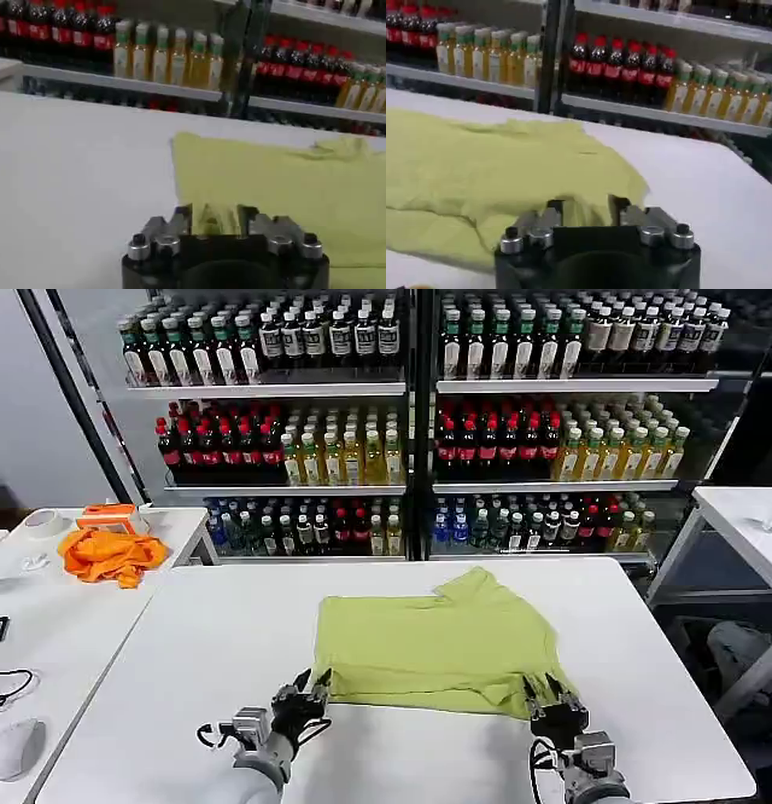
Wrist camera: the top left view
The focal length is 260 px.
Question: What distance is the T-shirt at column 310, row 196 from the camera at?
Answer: 342 mm

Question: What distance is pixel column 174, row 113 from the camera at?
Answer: 541 mm

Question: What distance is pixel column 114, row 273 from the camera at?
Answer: 198 mm

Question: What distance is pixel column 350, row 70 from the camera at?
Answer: 1088 mm

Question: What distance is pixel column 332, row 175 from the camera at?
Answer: 407 mm

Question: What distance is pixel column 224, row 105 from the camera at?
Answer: 1006 mm

